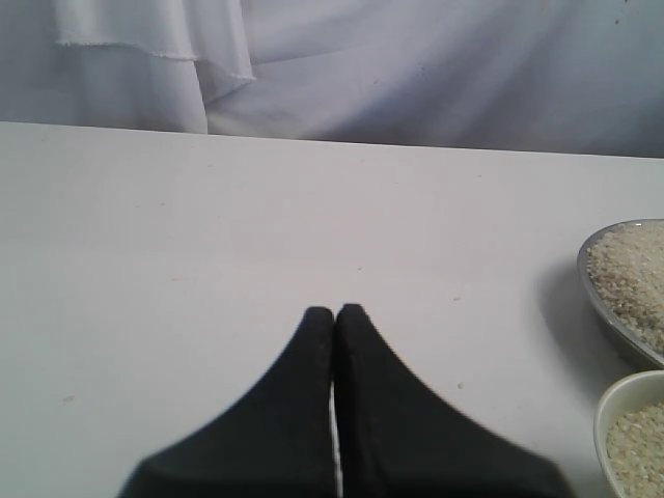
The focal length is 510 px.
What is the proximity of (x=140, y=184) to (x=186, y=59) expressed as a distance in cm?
20.3

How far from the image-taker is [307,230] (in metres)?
0.477

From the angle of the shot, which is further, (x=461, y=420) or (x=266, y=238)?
(x=266, y=238)

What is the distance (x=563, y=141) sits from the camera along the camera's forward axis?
0.763 m

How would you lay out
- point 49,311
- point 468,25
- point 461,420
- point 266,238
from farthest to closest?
point 468,25, point 266,238, point 49,311, point 461,420

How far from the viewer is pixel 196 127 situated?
2.314 ft

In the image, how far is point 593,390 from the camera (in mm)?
341

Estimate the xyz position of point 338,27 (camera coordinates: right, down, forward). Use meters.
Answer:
(0.011, -0.252, 0.651)

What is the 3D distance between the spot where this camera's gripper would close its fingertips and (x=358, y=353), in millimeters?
28

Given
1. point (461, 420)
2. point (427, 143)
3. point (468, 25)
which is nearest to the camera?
point (461, 420)

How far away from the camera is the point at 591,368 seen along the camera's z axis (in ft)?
1.167

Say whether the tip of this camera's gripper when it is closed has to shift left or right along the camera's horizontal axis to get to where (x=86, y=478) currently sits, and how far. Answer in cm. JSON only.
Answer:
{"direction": "left", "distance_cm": 13.9}

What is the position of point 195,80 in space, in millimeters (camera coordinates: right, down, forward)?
(-176, -191, 672)

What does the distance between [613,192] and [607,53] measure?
0.237 metres

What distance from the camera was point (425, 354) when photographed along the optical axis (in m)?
0.359

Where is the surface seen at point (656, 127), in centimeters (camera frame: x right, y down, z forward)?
(46.7, -14.2, 73.9)

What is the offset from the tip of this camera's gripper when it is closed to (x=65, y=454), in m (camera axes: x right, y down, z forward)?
(-0.157, 0.102, 0.183)

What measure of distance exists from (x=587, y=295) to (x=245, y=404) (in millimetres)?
360

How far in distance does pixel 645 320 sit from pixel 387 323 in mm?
173

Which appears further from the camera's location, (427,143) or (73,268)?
(427,143)

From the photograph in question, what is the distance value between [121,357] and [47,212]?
21.2cm

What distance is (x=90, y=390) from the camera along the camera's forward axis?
0.335 metres

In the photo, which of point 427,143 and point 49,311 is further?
point 427,143

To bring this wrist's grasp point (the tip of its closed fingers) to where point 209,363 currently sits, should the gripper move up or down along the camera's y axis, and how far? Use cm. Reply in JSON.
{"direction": "down", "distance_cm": 6.3}

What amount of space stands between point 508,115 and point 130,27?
20.58 inches

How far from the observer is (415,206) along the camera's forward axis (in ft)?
1.692

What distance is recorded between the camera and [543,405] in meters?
0.331
